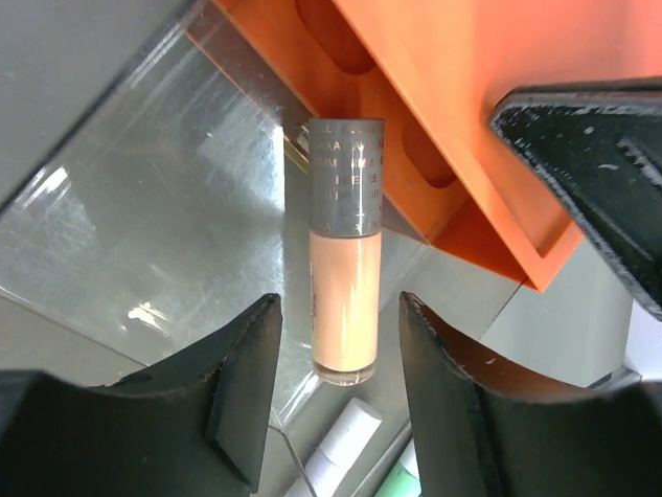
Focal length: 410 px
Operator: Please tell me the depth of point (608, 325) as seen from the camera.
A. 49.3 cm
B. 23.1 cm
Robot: A
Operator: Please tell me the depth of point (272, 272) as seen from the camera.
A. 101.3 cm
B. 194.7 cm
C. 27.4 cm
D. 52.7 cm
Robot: C
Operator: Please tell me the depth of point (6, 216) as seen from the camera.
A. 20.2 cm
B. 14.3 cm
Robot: A
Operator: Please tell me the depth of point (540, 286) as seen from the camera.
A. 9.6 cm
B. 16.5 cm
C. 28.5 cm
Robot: B
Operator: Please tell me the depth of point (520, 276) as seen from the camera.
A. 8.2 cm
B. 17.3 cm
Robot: B
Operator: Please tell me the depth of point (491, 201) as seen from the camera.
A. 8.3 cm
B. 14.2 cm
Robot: B
